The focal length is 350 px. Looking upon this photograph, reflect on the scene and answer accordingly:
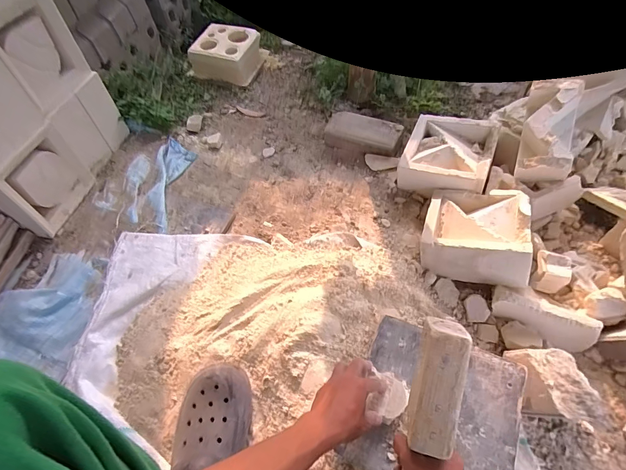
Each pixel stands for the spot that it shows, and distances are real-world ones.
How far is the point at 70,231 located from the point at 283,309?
593 millimetres

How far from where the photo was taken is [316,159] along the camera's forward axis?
997 mm

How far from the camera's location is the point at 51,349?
697 mm

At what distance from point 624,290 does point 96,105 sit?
4.248 feet

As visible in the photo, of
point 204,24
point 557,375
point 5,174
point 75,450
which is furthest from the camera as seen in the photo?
point 204,24

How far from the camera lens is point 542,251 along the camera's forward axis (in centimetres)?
70.6

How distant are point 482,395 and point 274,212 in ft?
1.958

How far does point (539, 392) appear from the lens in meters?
0.559

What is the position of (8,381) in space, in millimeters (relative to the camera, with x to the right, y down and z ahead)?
(-181, 87, 208)

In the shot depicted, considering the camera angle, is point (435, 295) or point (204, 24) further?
point (204, 24)

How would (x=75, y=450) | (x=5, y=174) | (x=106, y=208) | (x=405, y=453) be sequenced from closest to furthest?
1. (x=75, y=450)
2. (x=405, y=453)
3. (x=5, y=174)
4. (x=106, y=208)

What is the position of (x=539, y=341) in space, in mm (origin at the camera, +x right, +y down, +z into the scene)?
(412, 193, 633)

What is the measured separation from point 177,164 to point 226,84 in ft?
1.387

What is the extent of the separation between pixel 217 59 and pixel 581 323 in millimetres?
1270

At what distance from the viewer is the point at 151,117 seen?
1070 mm

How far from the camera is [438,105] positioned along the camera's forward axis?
0.994 meters

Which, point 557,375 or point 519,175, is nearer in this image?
point 557,375

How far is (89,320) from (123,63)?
824 millimetres

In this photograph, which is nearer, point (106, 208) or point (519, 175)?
point (519, 175)

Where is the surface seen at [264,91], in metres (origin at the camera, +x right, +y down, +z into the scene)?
(-0.172, -0.508, 1.232)

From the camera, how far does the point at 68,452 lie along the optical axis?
237 millimetres

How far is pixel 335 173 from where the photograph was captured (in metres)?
0.961

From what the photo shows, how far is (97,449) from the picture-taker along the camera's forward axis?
258 mm
